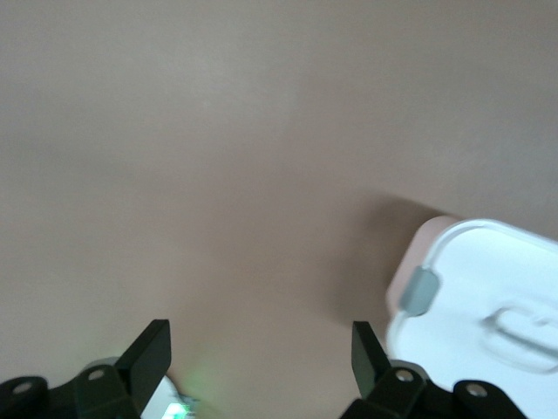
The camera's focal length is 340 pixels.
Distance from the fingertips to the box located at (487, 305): 0.397 m.
